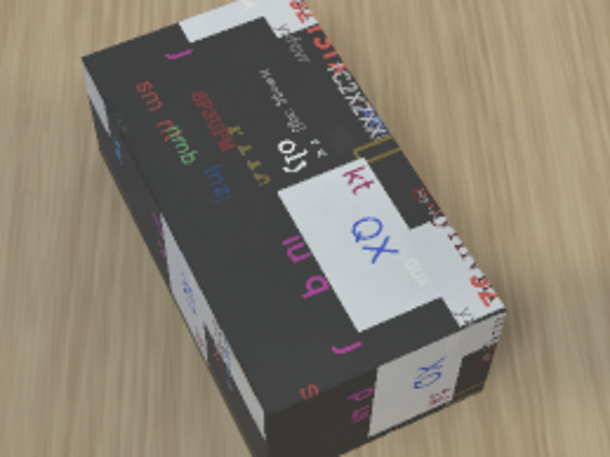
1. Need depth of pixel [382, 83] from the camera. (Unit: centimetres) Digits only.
57.4
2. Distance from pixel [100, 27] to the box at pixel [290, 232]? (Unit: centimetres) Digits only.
18.8
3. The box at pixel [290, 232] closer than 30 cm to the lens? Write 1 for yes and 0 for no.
0
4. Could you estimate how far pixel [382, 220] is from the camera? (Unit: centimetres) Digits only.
45.8
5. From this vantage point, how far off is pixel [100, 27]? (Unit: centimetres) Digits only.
59.0
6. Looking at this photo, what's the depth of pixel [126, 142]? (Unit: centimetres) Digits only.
47.5
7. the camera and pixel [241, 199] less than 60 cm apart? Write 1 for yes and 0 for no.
1
